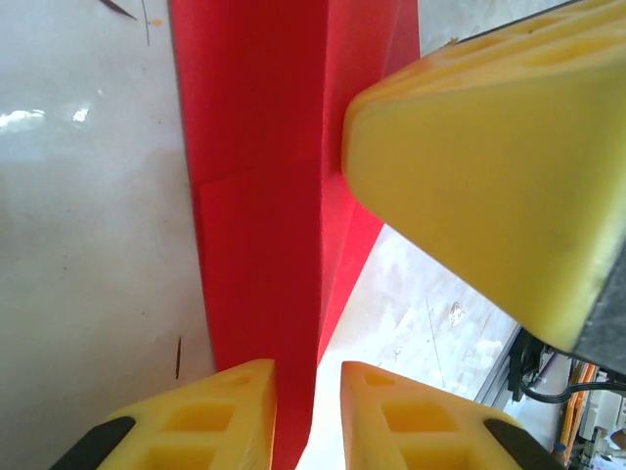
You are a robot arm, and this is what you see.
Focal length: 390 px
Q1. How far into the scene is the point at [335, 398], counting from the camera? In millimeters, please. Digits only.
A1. 140

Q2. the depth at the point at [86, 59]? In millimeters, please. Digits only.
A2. 64

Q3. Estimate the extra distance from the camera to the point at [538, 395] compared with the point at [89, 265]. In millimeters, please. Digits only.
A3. 260

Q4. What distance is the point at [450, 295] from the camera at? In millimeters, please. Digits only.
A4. 206

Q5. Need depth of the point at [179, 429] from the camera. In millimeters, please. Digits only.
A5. 68

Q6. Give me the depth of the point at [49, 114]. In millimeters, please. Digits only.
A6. 61

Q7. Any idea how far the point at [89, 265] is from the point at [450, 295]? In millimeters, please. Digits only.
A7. 181

